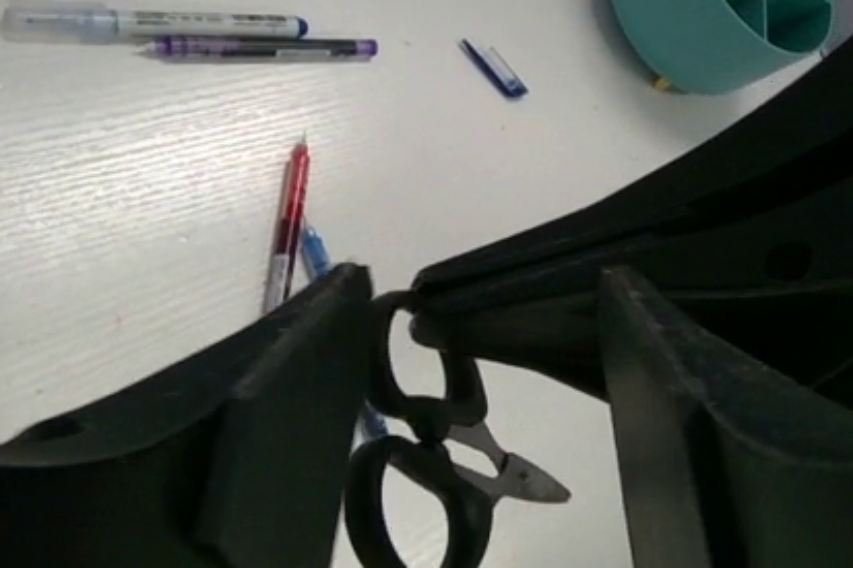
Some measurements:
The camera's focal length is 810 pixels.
If a caption for this image read 'the dark purple pen at (172, 46) is on the right, the small cap at (32, 19) is on the left', would the caption contain an error?
=> no
Should a centred tool travel towards or away from the left side of the frame to grab the red pen at (296, 168)?
=> towards
In standard pixel coordinates, does the small cap at (32, 19) have a smaller x-coordinate than the dark purple pen at (172, 46)?
=> yes
If someone said the camera shows the red pen at (296, 168) on the gripper's right, would you agree or disagree?
=> disagree
